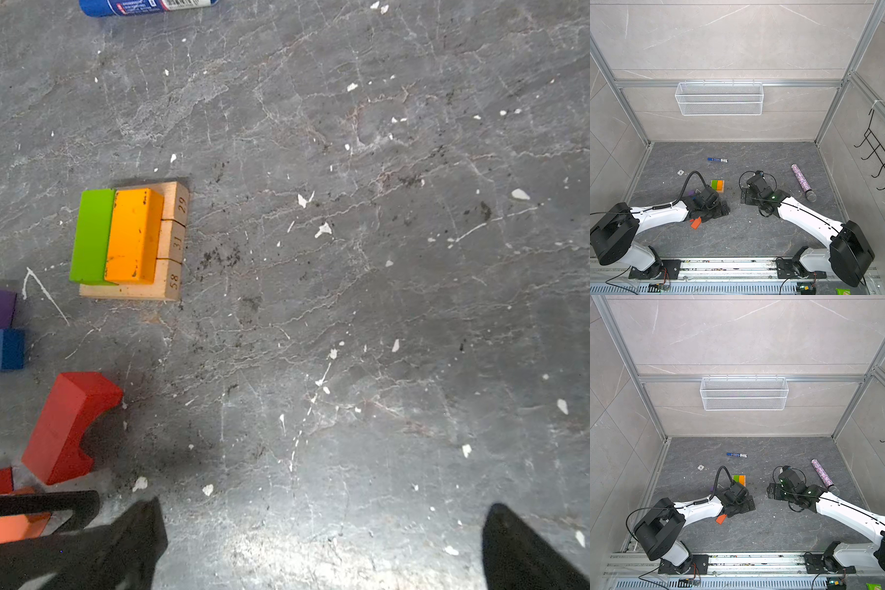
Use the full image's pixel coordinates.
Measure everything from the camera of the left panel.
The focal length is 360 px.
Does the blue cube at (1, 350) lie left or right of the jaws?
Left
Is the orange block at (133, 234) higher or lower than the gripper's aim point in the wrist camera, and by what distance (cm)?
2.3 cm up
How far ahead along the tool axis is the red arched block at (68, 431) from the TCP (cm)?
11.4 cm
